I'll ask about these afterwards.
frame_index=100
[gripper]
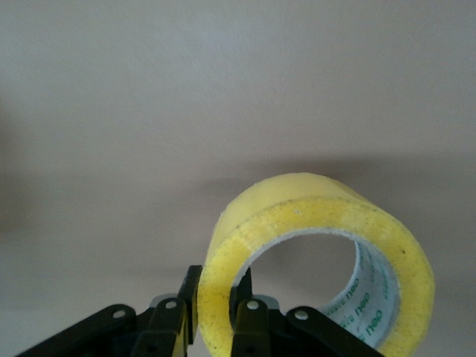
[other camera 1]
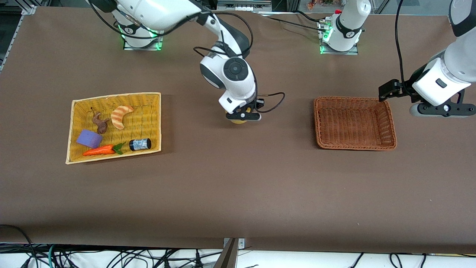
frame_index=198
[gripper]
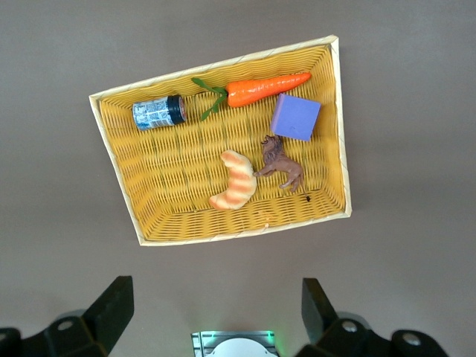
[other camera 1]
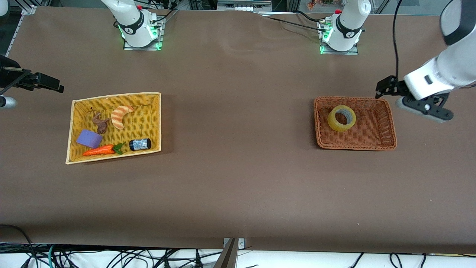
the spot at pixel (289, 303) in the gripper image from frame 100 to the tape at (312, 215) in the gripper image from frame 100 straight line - 16 centimeters.
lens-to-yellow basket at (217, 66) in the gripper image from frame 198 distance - 43 centimeters.
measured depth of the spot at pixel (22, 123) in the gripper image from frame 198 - 54 centimeters.
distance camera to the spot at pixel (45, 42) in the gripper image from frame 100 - 23 centimeters.
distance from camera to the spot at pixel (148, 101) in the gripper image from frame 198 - 47 centimeters.
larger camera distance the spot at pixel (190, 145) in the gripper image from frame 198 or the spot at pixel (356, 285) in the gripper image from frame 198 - The spot at pixel (356, 285) in the gripper image from frame 198.
